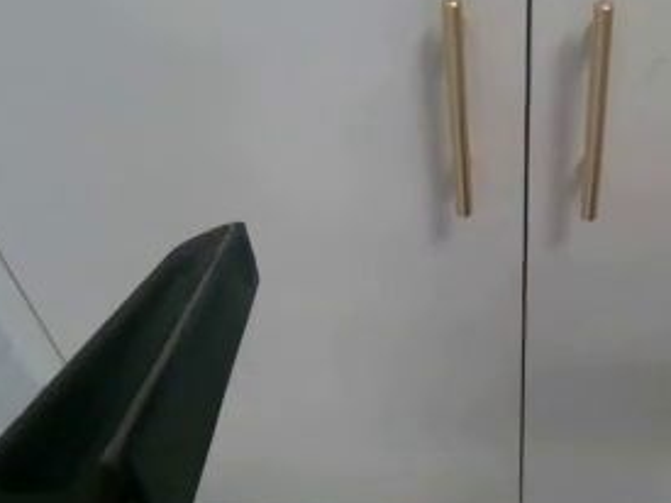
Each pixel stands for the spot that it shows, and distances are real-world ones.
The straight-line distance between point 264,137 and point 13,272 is 26.1 cm.
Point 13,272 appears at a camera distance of 65.9 cm.
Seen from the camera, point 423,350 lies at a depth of 62.7 cm.
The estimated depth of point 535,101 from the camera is 45.6 cm.
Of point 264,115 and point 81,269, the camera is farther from point 81,269.
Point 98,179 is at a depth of 56.7 cm.
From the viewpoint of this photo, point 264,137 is 51.2 cm away.
